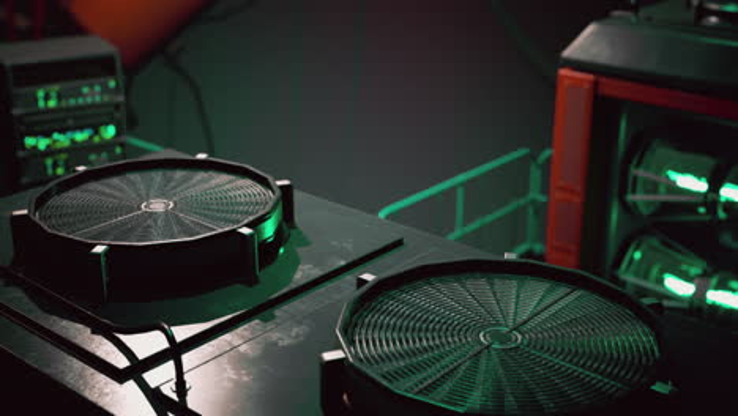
Prompt: What's the range from the camera to the circular fan grille at pixel (153,205)?
Response: 2.03 m

Prompt: What's the range from the camera to the surface at (317,51)?
Response: 3.77 m

Prompt: What's the range from the camera to the metal fan frame at pixel (150,256)?
Response: 1.88 m

Prompt: What's the range from the camera to the metal railing?
Response: 3.46 m

